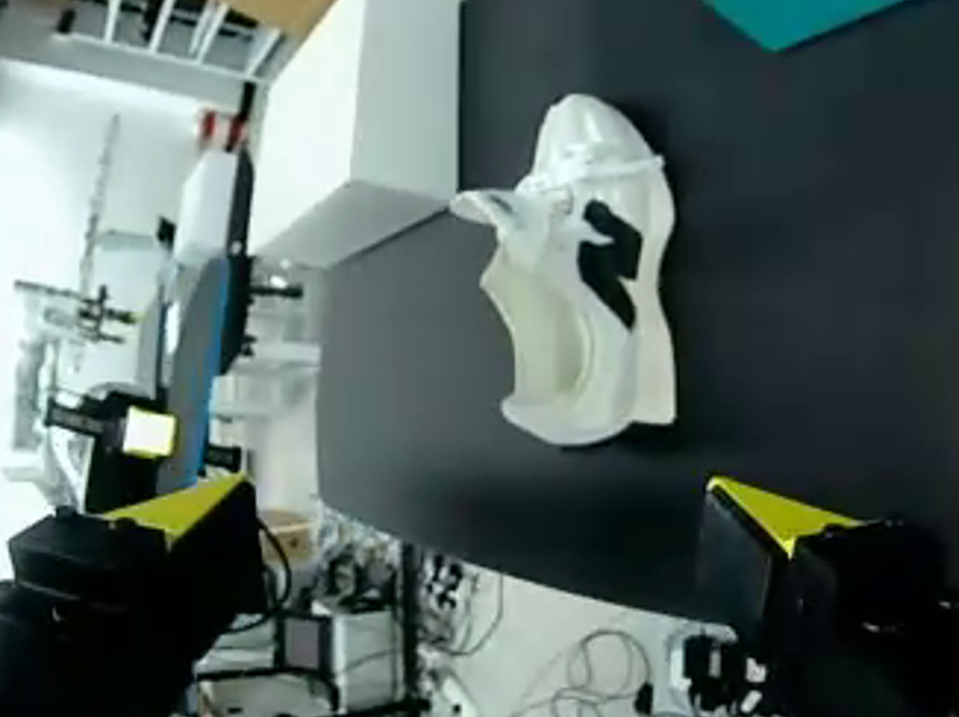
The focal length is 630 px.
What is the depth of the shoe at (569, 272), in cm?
48.1
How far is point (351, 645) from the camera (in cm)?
176.4
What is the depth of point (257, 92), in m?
4.78
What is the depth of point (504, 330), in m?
0.62
